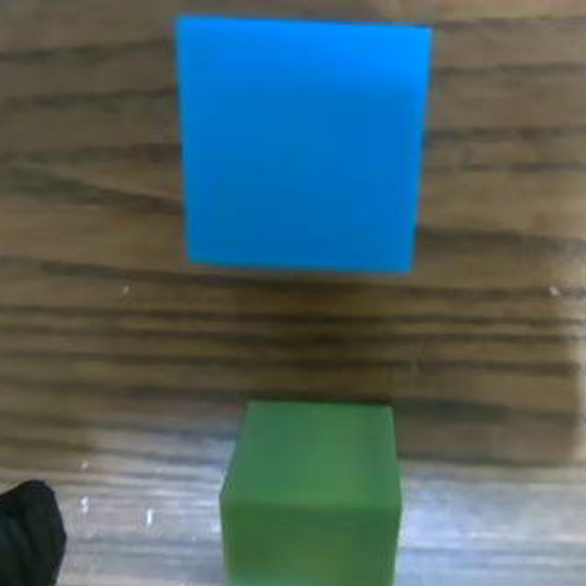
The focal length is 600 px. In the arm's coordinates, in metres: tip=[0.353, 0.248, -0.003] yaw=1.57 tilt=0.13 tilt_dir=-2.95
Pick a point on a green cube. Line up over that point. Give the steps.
Green cube: at (311, 492)
Where the gripper would land: (336, 515)
Gap right in the picture ~ -0.004 m
Gap up in the picture ~ 0.011 m
Picture right, in the arm's axes = (cos(yaw), sin(yaw)) = (cos(1.57), sin(1.57)) = (0.001, 1.000)
Picture up, in the arm's axes = (-sin(yaw), cos(yaw)) = (-1.000, 0.001)
Move = gap right * picture right + gap up * picture up = -0.004 * (0.001, 1.000) + 0.011 * (-1.000, 0.001) = (-0.011, -0.004) m
Target = tip + move = (0.353, 0.248) + (-0.011, -0.004) = (0.342, 0.244) m
Distance to move = sqrt((-0.011)**2 + (-0.004)**2) = 0.012 m
Lined up already (within 0.02 m)? 0.012 < 0.02, so yes
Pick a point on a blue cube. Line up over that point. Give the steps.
Blue cube: at (303, 91)
Where the gripper would land: (336, 515)
Gap right in the picture ~ -0.005 m
Gap up in the picture ~ 0.065 m
Picture right, in the arm's axes = (cos(yaw), sin(yaw)) = (cos(1.57), sin(1.57)) = (0.001, 1.000)
Picture up, in the arm's axes = (-sin(yaw), cos(yaw)) = (-1.000, 0.001)
Move = gap right * picture right + gap up * picture up = -0.005 * (0.001, 1.000) + 0.065 * (-1.000, 0.001) = (-0.065, -0.005) m
Target = tip + move = (0.353, 0.248) + (-0.065, -0.005) = (0.288, 0.243) m
Distance to move = sqrt((-0.065)**2 + (-0.005)**2) = 0.065 m
Lined up already (within 0.02 m)? 0.065 >= 0.02, so no
